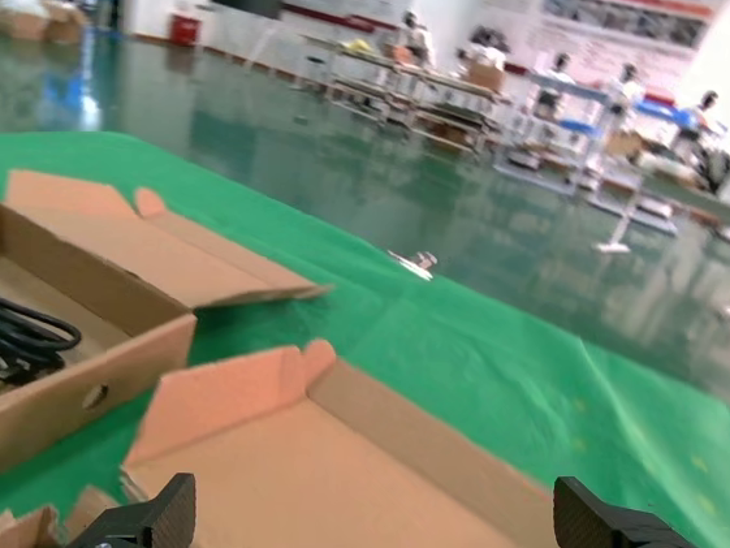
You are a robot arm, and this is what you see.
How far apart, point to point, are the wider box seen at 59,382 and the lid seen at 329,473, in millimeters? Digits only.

174

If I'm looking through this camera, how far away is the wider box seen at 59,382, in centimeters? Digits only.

29.1

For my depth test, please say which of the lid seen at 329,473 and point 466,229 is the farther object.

point 466,229

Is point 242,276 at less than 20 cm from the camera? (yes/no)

no

